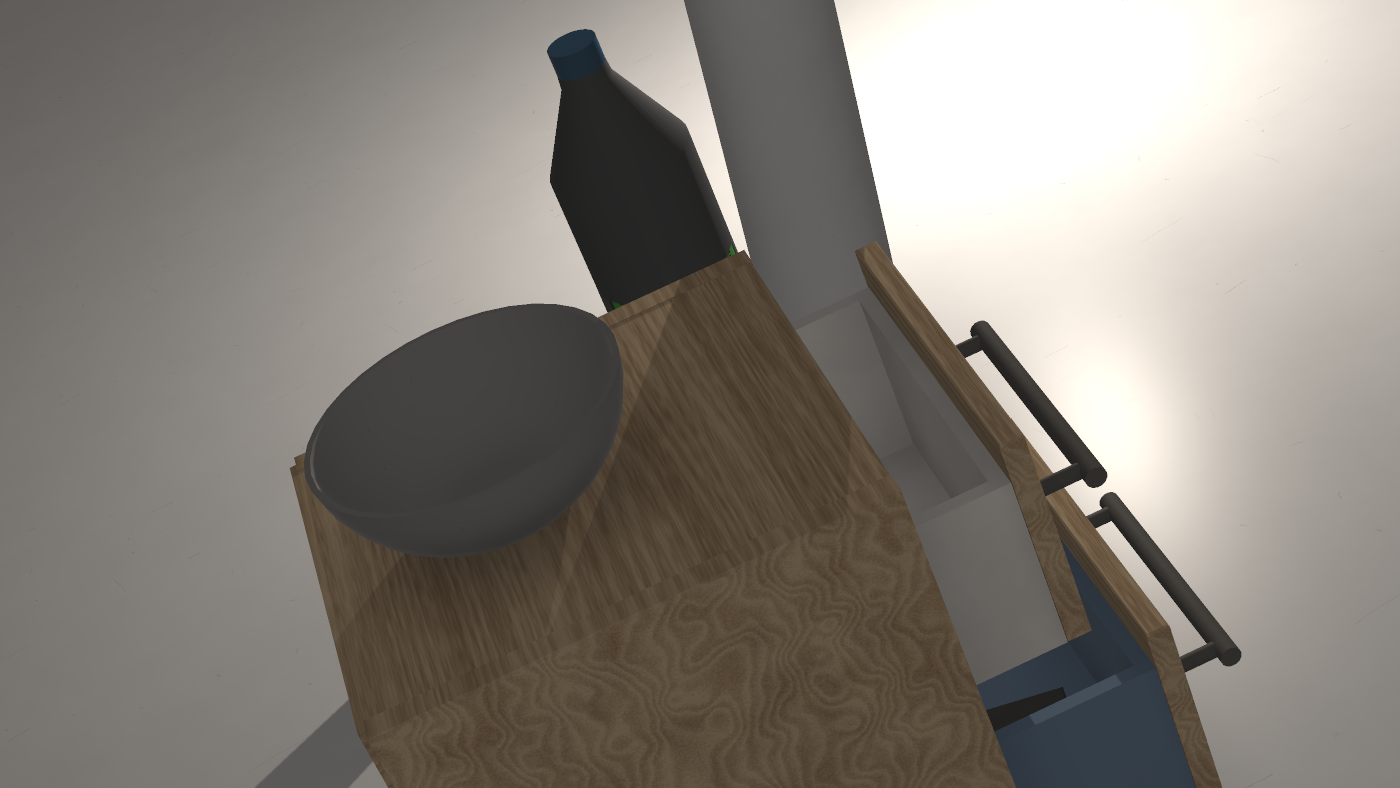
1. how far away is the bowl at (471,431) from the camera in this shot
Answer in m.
About 1.23 m.
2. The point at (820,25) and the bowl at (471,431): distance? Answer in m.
About 0.28 m.
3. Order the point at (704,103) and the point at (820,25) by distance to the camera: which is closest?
The point at (820,25).
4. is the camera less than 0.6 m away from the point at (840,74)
No.
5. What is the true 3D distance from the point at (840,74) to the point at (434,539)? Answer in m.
About 0.36 m.
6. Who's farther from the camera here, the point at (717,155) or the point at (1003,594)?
The point at (717,155).
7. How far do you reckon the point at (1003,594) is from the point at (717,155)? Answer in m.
About 0.88 m.
